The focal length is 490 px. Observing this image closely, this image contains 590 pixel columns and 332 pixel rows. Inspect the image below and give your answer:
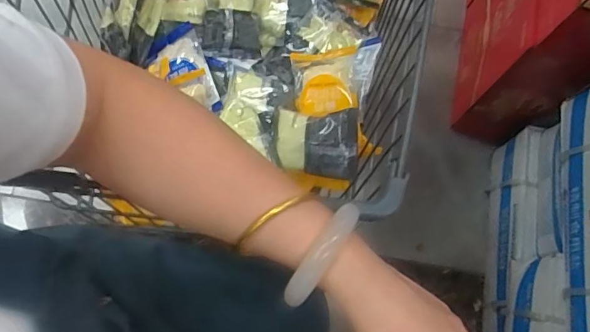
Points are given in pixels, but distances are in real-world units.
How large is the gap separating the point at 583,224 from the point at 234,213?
62.9 cm

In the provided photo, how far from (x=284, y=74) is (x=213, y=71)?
8.3 centimetres

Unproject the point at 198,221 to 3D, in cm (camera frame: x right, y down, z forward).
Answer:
(-5.8, 3.3, 29.5)

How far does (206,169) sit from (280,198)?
47 mm

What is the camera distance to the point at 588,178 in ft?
2.37

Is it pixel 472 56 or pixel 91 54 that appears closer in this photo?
pixel 91 54

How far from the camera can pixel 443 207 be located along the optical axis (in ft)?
3.63

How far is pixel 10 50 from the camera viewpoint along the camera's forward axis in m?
0.24

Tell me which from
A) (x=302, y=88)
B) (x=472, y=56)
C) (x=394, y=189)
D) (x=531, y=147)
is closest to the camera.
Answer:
(x=394, y=189)

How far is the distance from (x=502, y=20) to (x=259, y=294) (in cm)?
75.3

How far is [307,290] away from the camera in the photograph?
0.951 feet

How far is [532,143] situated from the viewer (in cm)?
96.1

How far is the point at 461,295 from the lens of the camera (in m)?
1.03

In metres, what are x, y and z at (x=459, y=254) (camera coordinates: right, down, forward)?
(0.354, 0.191, 1.054)

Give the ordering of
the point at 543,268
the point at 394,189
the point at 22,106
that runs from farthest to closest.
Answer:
the point at 543,268 > the point at 394,189 > the point at 22,106

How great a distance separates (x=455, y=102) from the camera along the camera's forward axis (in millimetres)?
1121

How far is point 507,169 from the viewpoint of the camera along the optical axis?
100.3 cm

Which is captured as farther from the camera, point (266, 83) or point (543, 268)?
point (543, 268)

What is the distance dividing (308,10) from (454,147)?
26.28 inches

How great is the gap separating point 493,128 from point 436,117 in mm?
138

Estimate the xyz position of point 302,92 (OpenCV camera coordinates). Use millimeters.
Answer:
(9, -81, 541)

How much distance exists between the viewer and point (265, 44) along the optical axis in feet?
1.97

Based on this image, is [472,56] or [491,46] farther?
[472,56]
